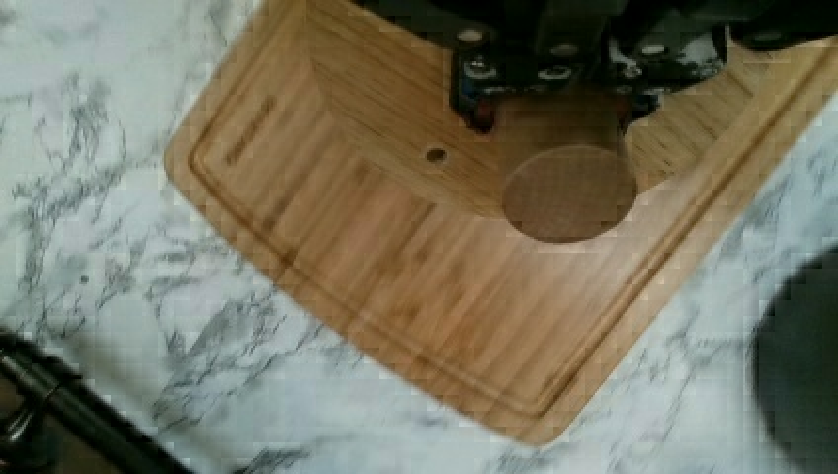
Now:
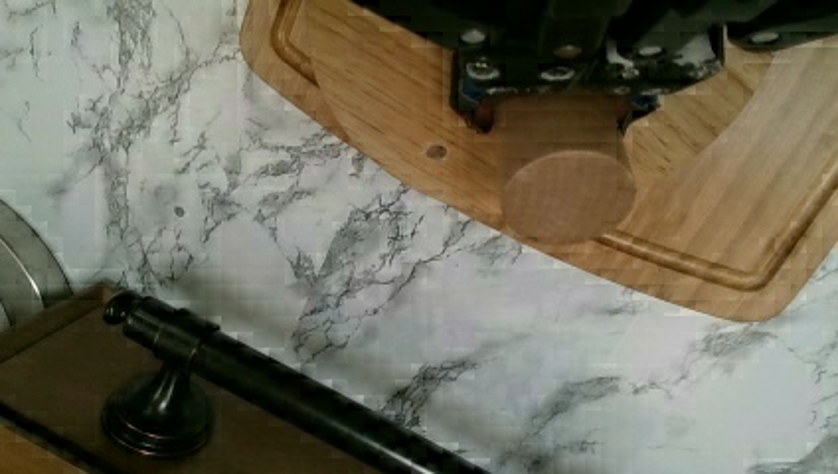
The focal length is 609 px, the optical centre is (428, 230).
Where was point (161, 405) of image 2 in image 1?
[12, 436]
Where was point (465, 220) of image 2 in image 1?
[319, 324]
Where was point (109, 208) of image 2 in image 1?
[26, 266]
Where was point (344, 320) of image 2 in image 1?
[202, 397]
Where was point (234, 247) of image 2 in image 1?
[122, 318]
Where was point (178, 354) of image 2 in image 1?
[36, 392]
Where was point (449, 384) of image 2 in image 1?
[283, 470]
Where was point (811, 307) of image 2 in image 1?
[586, 442]
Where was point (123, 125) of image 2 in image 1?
[57, 201]
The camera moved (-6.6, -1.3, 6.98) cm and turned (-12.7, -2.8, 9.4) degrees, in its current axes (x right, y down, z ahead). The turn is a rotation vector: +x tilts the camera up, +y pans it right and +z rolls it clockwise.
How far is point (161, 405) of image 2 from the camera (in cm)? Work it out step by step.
In image 1: (12, 436)
Lens distortion: small
With the camera's turn undone = (12, 436) rotated by (12.7, 2.8, -9.4) degrees = (101, 347)
Shift in x = 101 - 161 = -60 px
Pixels from centre = 101 - 428 = -327 px
Depth = (focal length × move right - pixels from centre × move ahead) / shift = (609 × (-6.6) - (-327) × 6.98) / (-60) = (-4019.4 - (-2282.46)) / (-60) = -1736.94 / (-60) = 28.9 cm
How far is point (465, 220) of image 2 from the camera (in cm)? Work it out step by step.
In image 1: (319, 324)
Lens distortion: small
With the camera's turn undone = (319, 324) rotated by (12.7, 2.8, -9.4) degrees = (356, 202)
Shift in x = 356 - 465 = -109 px
Pixels from centre = 356 - 428 = -72 px
Depth = (focal length × move right - pixels from centre × move ahead) / shift = (609 × (-6.6) - (-72) × 6.98) / (-109) = (-4019.4 - (-502.56)) / (-109) = -3516.84 / (-109) = 32.3 cm
